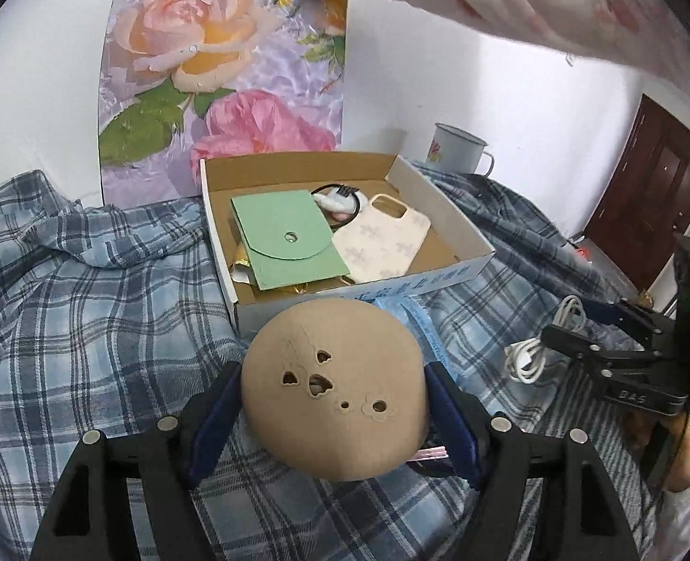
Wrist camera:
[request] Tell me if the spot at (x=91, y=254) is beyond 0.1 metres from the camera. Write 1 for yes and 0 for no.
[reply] 1
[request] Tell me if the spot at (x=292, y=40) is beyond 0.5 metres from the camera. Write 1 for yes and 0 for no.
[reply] 0
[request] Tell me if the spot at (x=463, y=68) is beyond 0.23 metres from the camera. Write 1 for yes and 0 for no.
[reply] 1
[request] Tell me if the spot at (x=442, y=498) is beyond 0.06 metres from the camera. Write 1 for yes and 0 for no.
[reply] 1
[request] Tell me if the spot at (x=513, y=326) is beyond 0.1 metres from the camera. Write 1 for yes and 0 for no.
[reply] 1
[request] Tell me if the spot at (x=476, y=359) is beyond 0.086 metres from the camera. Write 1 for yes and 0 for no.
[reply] 1
